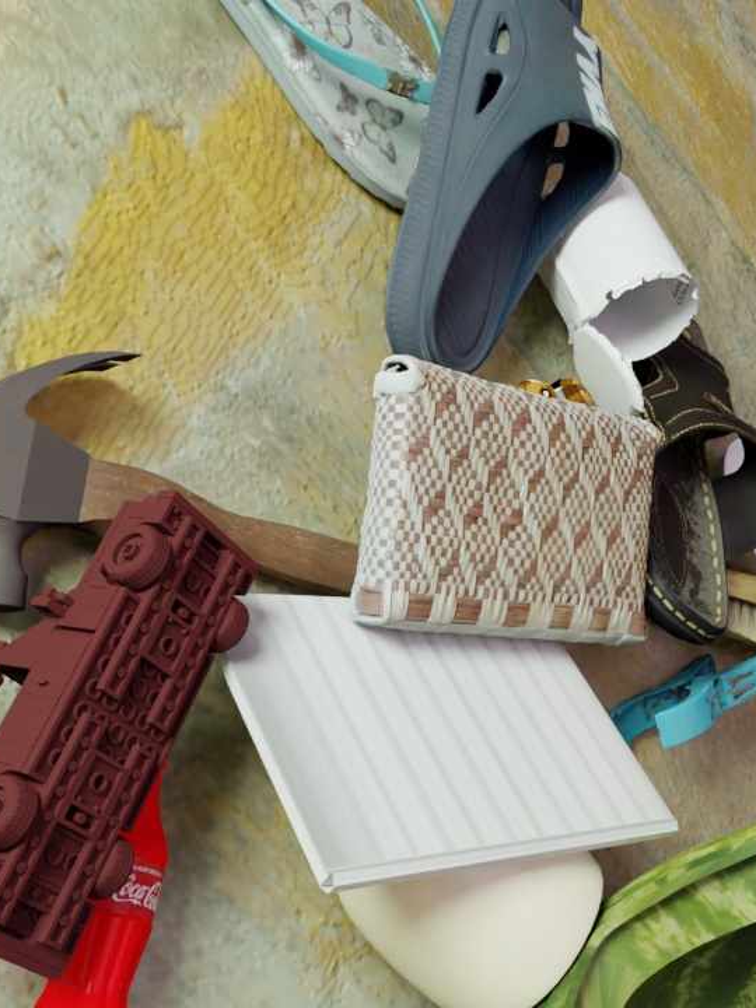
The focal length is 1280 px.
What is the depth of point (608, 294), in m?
0.70
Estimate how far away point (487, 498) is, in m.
0.61
